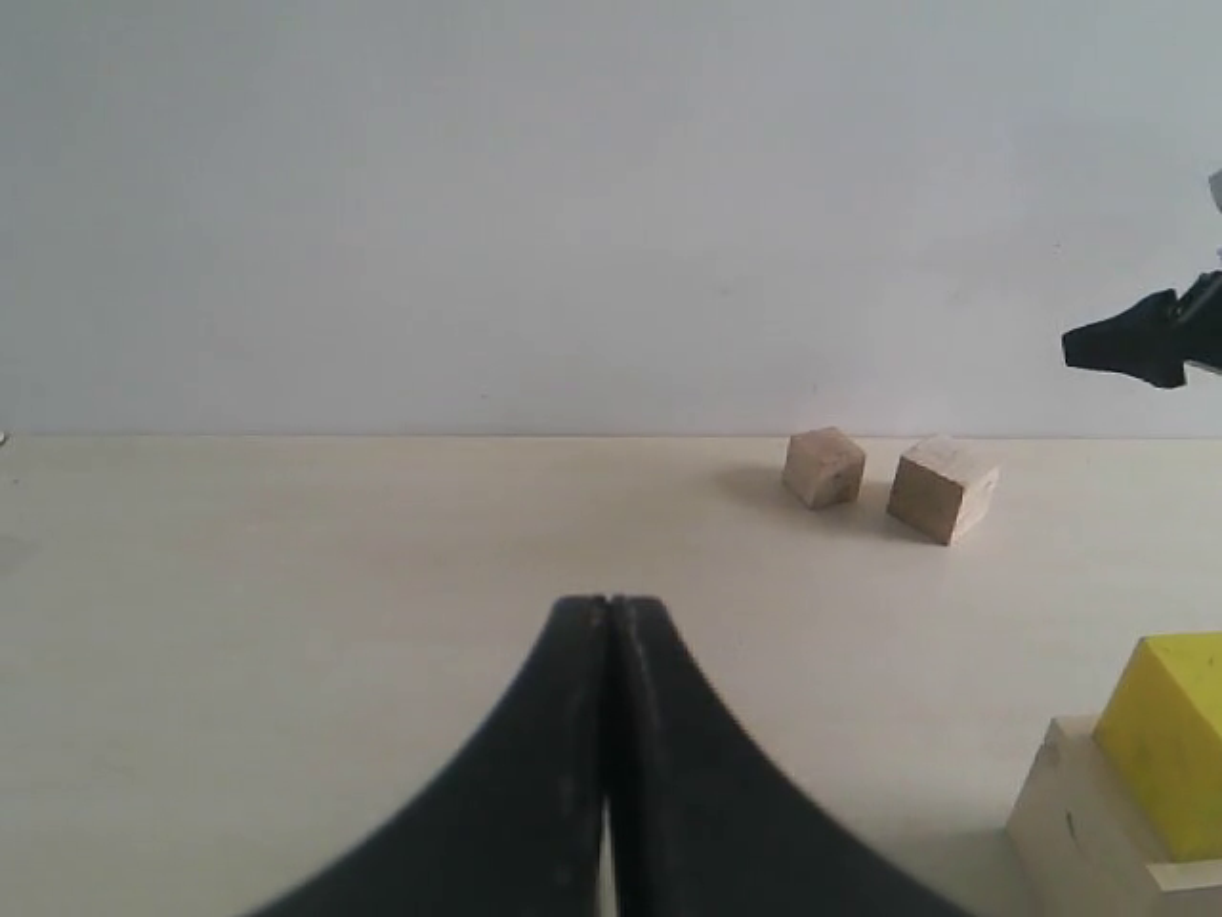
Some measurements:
If the photo were rotated 90 degrees clockwise, would the yellow cube at (1159,725) appear below or above the small wood cube at (825,463)?
=> below
If the picture were rotated 90 degrees to the left, would the small wood cube at (825,463) sit below or above the yellow cube at (1159,725)?
=> below
